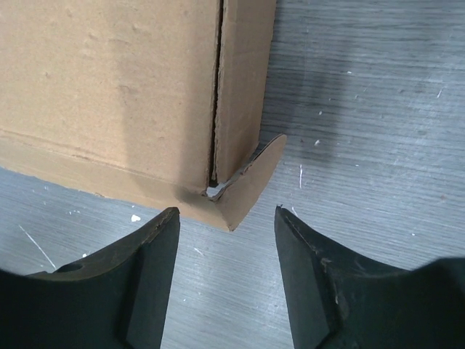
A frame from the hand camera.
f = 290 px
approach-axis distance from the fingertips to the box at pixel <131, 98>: 2.3 centimeters
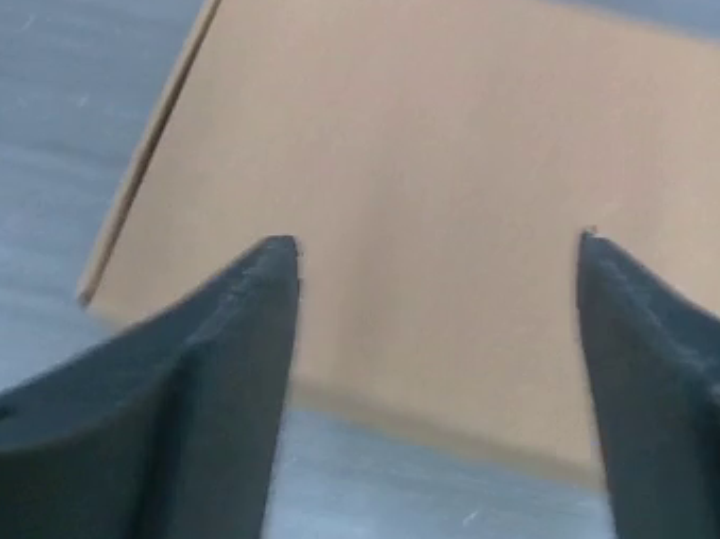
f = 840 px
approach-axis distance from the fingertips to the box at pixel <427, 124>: 14.5 centimeters
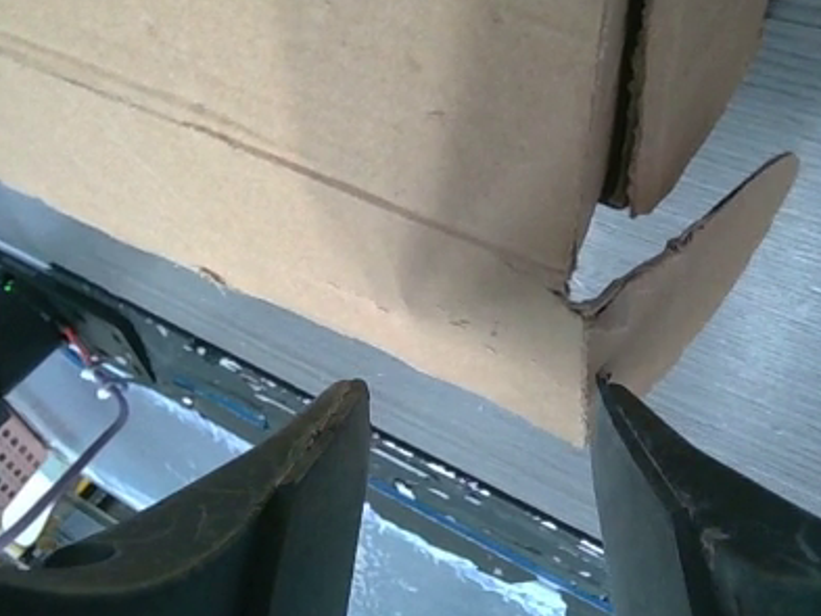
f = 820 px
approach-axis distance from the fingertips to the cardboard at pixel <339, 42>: 2.1 centimeters
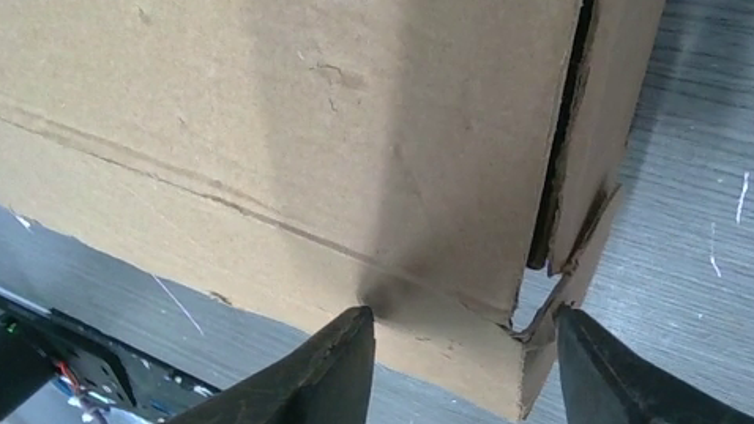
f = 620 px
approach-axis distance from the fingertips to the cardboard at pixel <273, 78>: 2.2 centimeters
